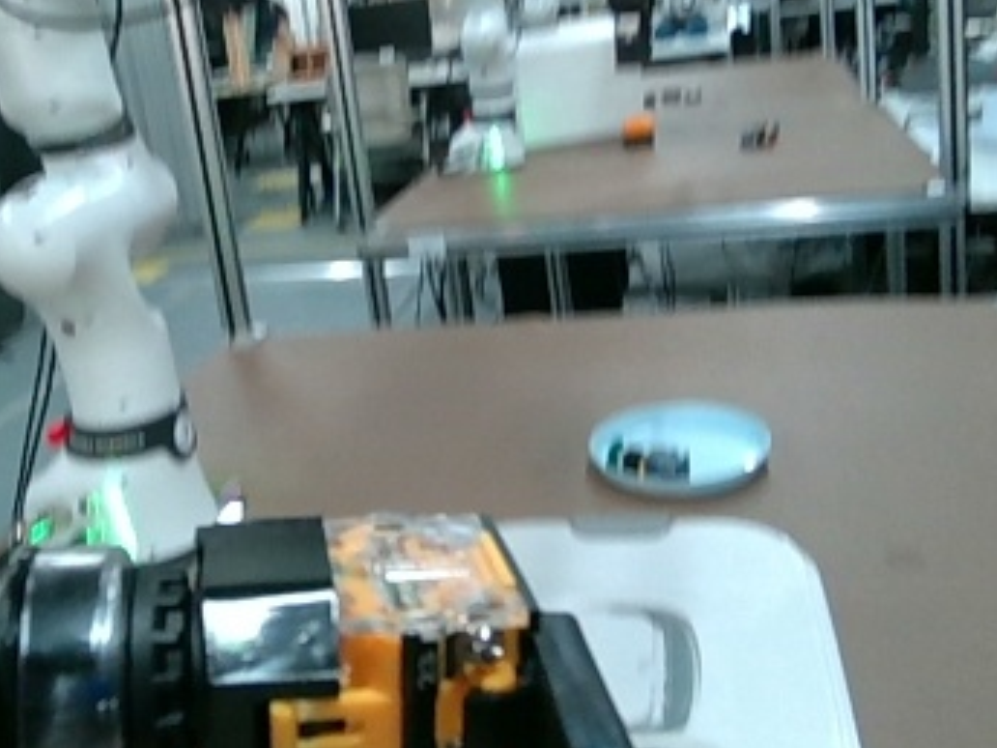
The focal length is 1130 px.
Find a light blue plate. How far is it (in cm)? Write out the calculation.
Location: (685, 445)
Endpoints: (589, 449), (769, 449)
Apparent size = 769 - 589 = 180 px
Real size ~ 18.2 cm
Depth = focal length * real size / apparent size = 1130 * 18.2 / 180 = 114.3 cm
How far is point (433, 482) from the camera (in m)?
1.219
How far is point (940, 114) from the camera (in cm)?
213.5
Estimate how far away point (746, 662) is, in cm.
59.8
